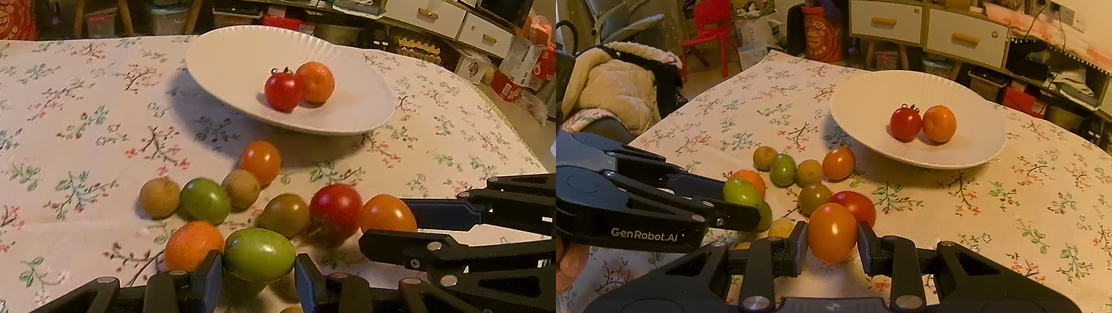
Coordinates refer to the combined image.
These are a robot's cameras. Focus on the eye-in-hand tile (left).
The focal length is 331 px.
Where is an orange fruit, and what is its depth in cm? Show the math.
Location: (316, 82)
Edge pixels: (312, 61), (321, 105)
Size in pixels = √((321 − 312)² + (105 − 61)²) = 45 px
Actual size ≈ 4.5 cm
Depth = focal length × actual size / size in pixels = 331 × 4.5 / 45 = 33.1 cm
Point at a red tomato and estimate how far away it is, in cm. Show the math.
Location: (284, 91)
Edge pixels: (265, 81), (301, 100)
Size in pixels = √((301 − 265)² + (100 − 81)²) = 41 px
Actual size ≈ 3.7 cm
Depth = focal length × actual size / size in pixels = 331 × 3.7 / 41 = 29.9 cm
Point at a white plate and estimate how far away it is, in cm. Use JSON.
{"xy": [224, 67], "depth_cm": 31.9}
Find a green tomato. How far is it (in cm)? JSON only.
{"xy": [259, 252], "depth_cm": 14.3}
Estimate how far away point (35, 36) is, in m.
1.022
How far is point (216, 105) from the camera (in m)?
0.305
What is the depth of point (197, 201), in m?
0.209
